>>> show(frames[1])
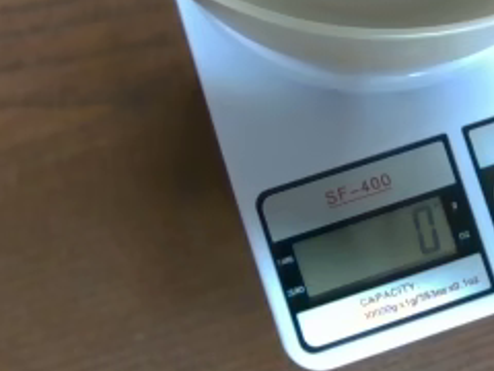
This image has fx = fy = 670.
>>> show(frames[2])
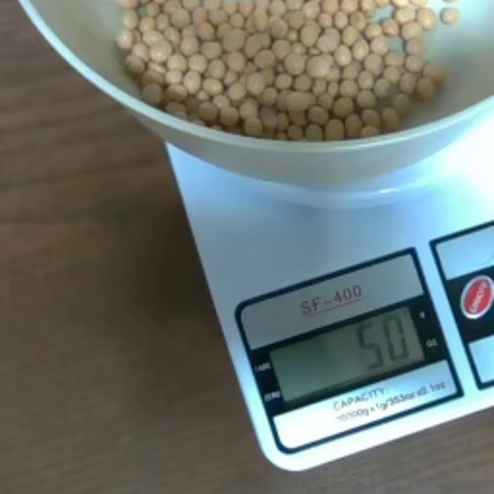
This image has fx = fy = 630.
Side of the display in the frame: right.
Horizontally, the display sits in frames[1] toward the right.
